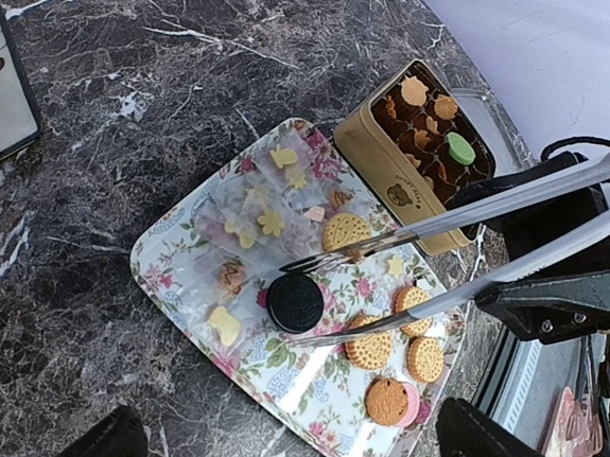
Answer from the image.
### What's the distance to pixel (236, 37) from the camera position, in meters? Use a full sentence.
From where the picture was taken, pixel (236, 37) is about 0.339m away.

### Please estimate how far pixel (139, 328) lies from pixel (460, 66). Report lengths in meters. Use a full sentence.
Pixel (139, 328) and pixel (460, 66) sit about 0.714m from each other.

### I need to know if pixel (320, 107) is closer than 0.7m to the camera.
yes

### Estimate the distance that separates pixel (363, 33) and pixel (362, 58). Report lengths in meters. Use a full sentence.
Measured in 3D, the distance from pixel (363, 33) to pixel (362, 58) is 0.062m.

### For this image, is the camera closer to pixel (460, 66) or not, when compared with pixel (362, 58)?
no

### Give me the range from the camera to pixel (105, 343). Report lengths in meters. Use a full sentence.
From where the picture was taken, pixel (105, 343) is about 0.203m away.

